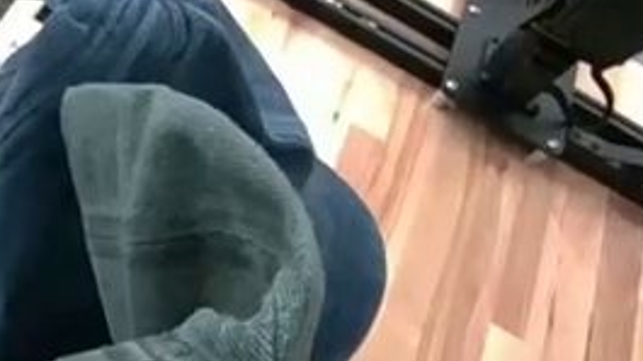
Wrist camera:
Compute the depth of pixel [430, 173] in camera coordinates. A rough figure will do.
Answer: It's 71 cm away.
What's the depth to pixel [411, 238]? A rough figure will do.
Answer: That's 67 cm.
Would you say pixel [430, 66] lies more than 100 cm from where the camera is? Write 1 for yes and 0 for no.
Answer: 0
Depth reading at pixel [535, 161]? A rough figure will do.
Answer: I'd estimate 78 cm.
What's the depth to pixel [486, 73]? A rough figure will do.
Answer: I'd estimate 76 cm.
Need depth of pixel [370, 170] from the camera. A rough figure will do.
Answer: I'd estimate 68 cm.
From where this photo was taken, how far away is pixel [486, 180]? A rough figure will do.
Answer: 74 cm or so.
